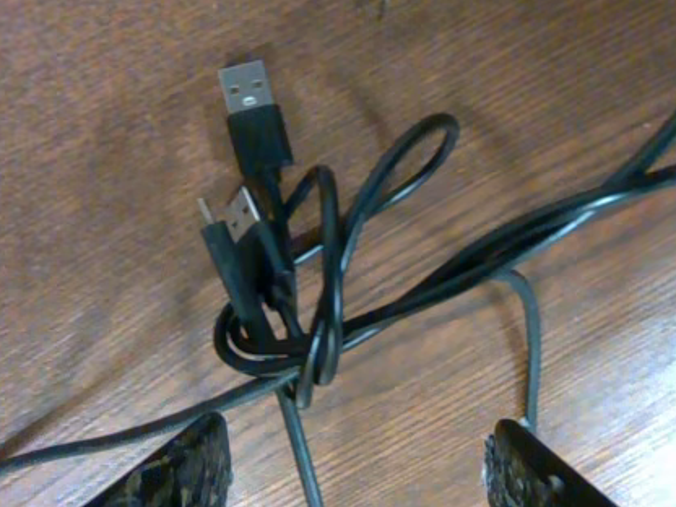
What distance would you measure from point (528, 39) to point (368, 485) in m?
0.15

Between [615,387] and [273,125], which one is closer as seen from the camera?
[273,125]

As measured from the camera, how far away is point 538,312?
0.541 ft

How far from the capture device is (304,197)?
153 mm

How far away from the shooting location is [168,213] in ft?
0.50

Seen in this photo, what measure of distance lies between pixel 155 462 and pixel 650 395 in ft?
0.55

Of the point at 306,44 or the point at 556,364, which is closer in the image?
the point at 306,44

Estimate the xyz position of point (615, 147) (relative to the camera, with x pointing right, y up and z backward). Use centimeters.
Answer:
(8.6, 3.3, -15.8)

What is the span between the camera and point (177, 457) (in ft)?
0.25

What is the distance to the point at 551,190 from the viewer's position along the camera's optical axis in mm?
158

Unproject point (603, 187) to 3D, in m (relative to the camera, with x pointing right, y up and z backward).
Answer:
(0.083, 0.020, -0.159)

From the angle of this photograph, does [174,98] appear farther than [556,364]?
No

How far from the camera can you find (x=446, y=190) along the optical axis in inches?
6.15

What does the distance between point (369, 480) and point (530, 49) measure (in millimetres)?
142

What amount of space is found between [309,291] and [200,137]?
53 millimetres

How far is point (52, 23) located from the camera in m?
0.14

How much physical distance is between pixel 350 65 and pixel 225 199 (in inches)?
2.03

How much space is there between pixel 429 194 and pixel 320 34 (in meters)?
0.05

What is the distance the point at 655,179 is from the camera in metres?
0.16

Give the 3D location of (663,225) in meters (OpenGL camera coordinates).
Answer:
(0.105, 0.009, -0.163)

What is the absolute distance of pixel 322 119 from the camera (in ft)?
0.49
